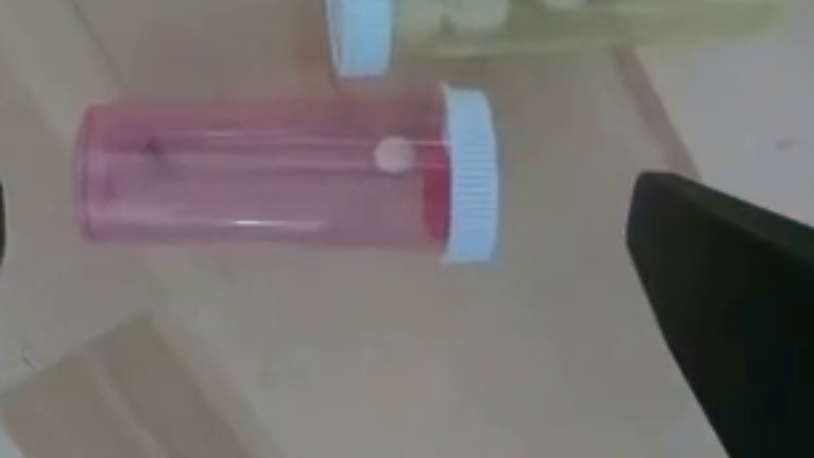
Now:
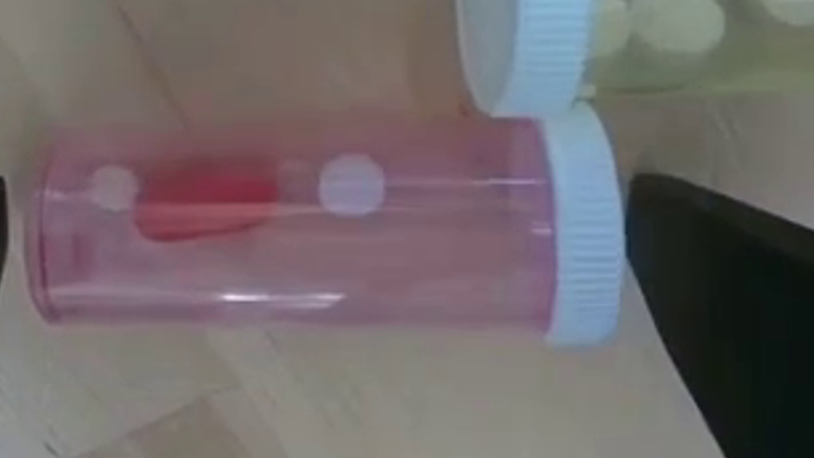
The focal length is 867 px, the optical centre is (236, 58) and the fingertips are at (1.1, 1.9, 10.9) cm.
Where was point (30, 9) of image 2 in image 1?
[11, 6]
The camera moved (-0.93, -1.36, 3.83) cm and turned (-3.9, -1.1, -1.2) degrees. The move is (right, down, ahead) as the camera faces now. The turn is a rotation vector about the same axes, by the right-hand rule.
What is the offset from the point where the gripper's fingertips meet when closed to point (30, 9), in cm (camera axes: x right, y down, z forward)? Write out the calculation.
Same point in image 1: (11, 6)
Lens distortion: small
Without the rotation = (11, 6) rotated by (3.9, 1.1, 1.2) degrees = (29, -58)
Shift in y = -58 - 9 = -67 px
Pixels from centre = -58 - 58 = -116 px
Depth = (focal length * move down - pixels from centre * move ahead) / shift = (867 * (-1.36) - (-116) * 3.83) / (-67) = (-1179.12 - (-444.28)) / (-67) = -734.84 / (-67) = 11.0 cm
Right of the camera = (x - centre x) * depth / focal length = (30 - 236) * 11.0 / 867 = -2.6 cm
Down from the camera = (y - centre y) * depth / focal length = (9 - 58) * 11.0 / 867 = -0.6 cm
From the fingertips = (right, down, depth) - fingertips = (-2.6, -0.6, 11.0) - (1.1, 1.9, 10.9) = (-3.7, -2.5, 0.1) cm
Between the fingers? no
